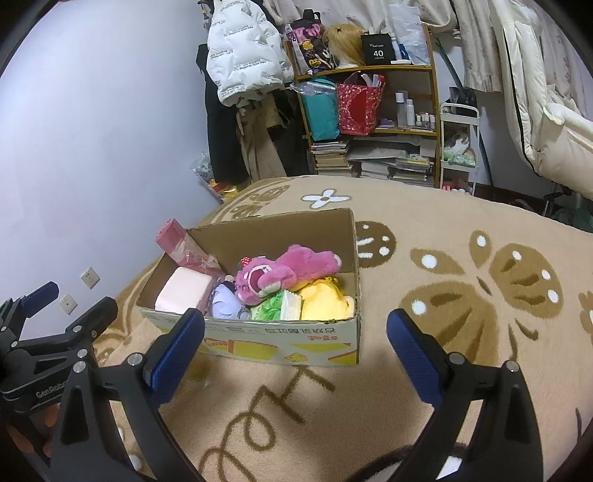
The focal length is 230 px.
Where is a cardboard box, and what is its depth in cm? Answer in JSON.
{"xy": [322, 343], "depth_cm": 18.6}
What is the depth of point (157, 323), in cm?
22.6
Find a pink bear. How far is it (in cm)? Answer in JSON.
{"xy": [299, 266], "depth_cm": 24.1}
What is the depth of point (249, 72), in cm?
71.5
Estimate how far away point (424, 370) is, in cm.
6.5
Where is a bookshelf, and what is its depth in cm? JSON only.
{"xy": [380, 131], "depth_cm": 94.9}
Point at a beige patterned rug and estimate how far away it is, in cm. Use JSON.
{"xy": [248, 417], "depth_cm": 19.7}
